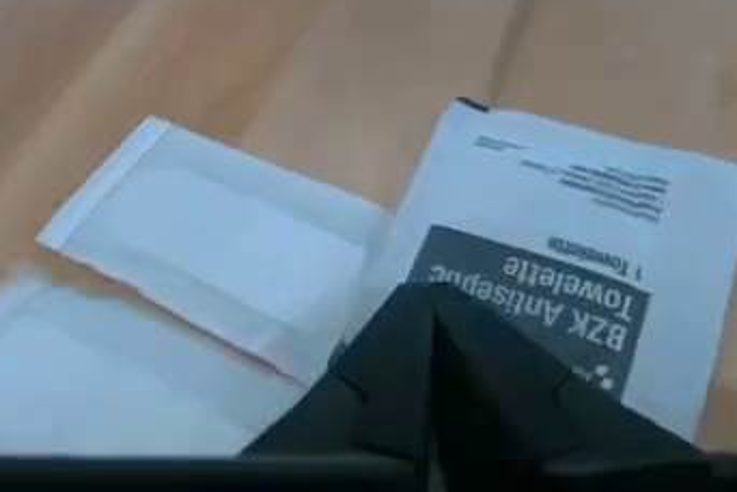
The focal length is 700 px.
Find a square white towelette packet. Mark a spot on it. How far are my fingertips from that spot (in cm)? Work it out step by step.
Where the fingertips would meet: at (431, 320), depth ≈ 11.0 cm
Square white towelette packet: at (567, 268), depth ≈ 11.2 cm
Ahead = object depth - fingertip depth = 11.2 - 11.0 = 0.2 cm
Right of the fingertips ≈ 2.2 cm
Down from the fingertips ≈ -0.8 cm
Straight-line distance = √(ahead² + right² + down²) = √(0.2² + 2.2² + (-0.8)²) = 2.3 cm
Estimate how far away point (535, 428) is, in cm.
6.3
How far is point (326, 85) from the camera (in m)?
0.143
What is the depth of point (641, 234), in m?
0.115
